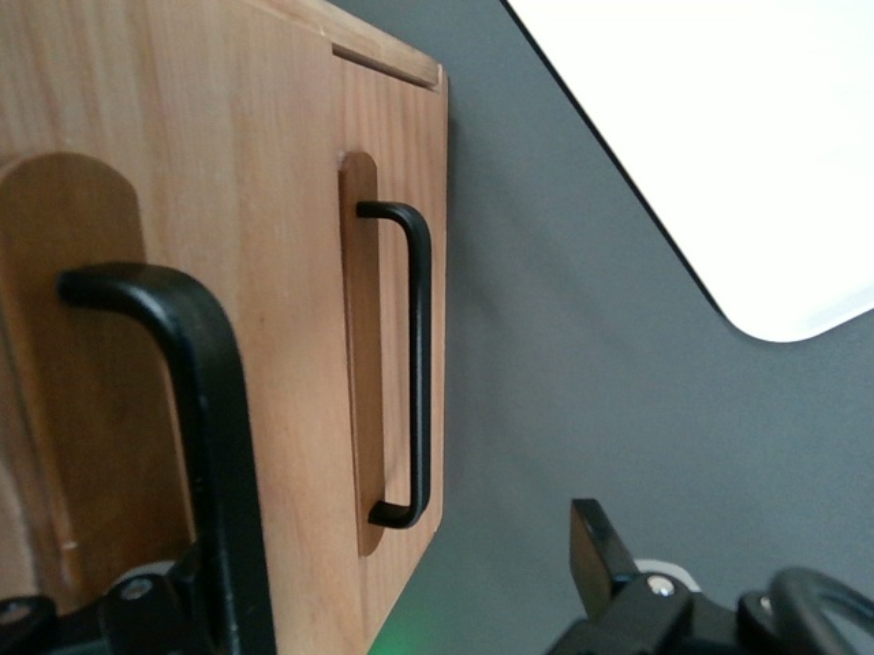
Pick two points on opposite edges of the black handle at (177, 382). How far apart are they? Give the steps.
Physical size ≈ 8.7 cm
Endpoints: (123, 263), (267, 580)
Size in the image = √((267 − 123)² + (580 − 263)²) = 348 px
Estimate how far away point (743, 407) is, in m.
0.332
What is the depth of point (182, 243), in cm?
14.6
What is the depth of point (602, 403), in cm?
36.3
